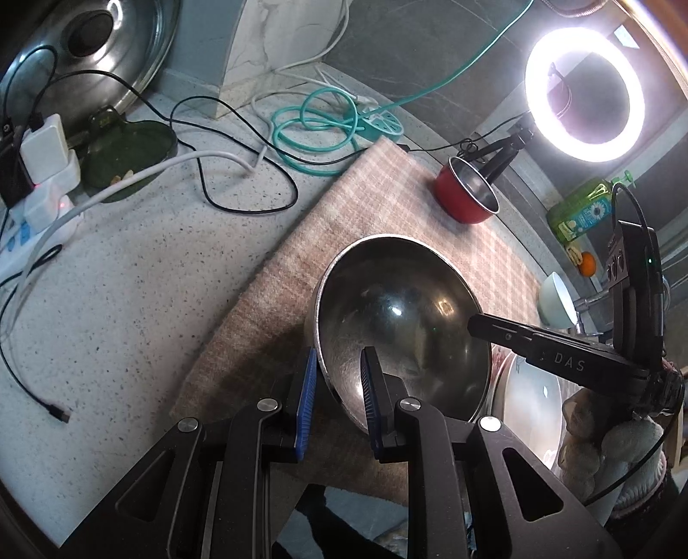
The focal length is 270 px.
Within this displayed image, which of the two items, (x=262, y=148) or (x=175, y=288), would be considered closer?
(x=175, y=288)

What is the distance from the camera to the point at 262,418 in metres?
0.071

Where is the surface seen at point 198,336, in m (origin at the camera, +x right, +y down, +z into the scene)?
(-0.115, 0.042, 0.191)

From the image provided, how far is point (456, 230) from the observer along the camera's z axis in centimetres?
35.0

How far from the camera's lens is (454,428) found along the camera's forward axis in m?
0.069

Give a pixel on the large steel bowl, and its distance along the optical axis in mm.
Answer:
(400,318), 207 mm

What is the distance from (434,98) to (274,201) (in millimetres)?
409

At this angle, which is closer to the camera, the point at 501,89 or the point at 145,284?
the point at 145,284

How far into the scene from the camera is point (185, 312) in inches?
7.65

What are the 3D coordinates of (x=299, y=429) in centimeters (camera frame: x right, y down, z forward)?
(-1.2, 4.4, 7.2)

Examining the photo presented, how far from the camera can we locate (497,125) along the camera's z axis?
47.0 cm

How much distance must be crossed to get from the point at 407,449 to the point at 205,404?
142 millimetres

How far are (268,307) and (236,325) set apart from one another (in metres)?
0.029

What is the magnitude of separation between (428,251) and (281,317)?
0.125 meters

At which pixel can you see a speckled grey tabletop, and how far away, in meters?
(129, 301), 0.174 meters

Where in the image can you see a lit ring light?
(585, 93)

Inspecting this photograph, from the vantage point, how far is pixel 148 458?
4.7 centimetres

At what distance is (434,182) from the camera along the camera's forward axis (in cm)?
38.3

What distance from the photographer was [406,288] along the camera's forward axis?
8.23 inches

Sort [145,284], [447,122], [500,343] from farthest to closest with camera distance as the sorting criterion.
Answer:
[447,122]
[145,284]
[500,343]
